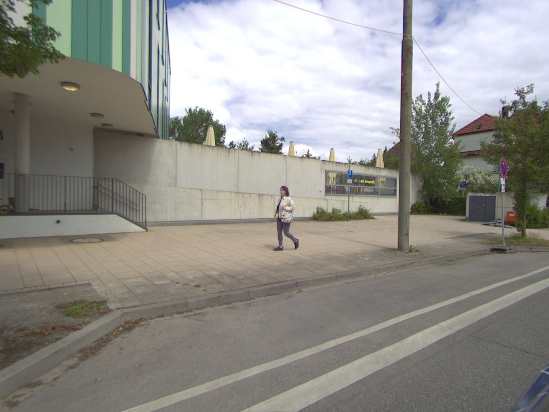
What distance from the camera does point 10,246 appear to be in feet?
24.4

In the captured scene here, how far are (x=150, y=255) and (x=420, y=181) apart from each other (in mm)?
25754

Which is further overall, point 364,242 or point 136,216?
point 136,216

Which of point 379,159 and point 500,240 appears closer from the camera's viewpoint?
point 500,240

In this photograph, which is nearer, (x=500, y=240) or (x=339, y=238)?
(x=339, y=238)

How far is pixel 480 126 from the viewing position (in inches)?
1675

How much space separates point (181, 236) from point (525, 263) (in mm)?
9152

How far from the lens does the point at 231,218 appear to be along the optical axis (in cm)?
1475

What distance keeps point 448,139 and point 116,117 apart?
24.4m

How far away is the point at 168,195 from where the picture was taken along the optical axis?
42.3 ft

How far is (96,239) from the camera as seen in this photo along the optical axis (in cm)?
878

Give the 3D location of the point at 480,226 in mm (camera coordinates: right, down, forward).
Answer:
(10858, 1008, 17853)

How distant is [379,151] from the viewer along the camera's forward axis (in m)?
30.0

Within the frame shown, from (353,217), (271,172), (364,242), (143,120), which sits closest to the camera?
(364,242)

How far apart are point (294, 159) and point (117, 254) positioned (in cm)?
1327

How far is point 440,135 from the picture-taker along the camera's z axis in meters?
26.2

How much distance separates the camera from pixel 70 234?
9397mm

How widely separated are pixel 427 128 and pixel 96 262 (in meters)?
26.9

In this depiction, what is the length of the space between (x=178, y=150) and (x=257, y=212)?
432 cm

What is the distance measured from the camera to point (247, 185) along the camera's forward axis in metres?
17.1

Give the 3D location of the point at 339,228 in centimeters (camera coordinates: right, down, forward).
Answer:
(269, 89, 1398)

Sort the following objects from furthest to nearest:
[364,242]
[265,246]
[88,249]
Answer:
[364,242], [265,246], [88,249]

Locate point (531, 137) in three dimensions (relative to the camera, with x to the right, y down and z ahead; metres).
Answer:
(8.89, -2.27, 11.67)
